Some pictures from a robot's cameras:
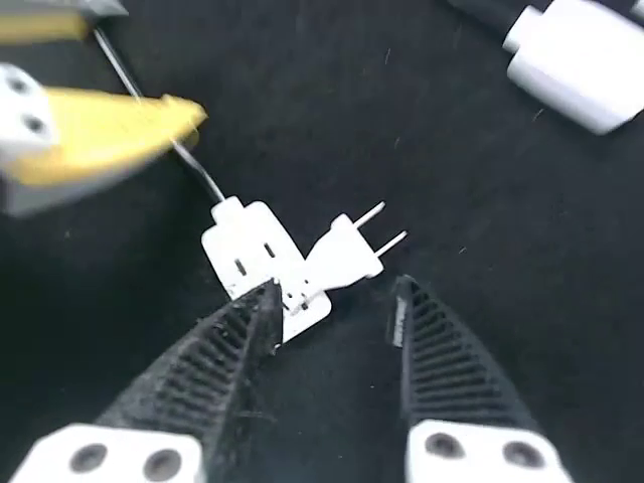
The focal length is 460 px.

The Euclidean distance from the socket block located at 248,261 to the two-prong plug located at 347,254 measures 37 millimeters.
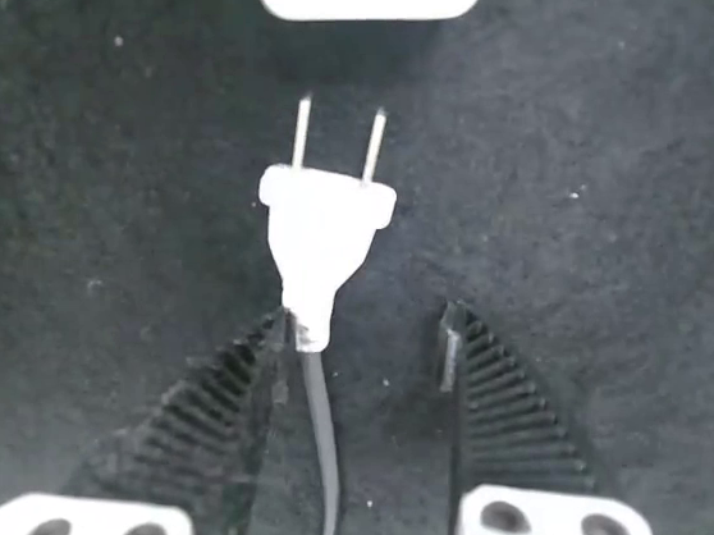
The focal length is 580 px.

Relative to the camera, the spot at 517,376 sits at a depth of 105 millimeters.
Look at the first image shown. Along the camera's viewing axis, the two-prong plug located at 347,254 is 170 millimeters out.
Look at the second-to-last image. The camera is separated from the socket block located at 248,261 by 170 millimeters.
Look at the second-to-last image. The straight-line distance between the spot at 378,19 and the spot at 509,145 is 76 millimeters.
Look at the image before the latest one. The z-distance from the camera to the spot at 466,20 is 193 millimeters.
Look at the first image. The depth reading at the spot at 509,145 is 191 millimeters.
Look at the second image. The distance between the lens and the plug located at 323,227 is 111 millimeters.
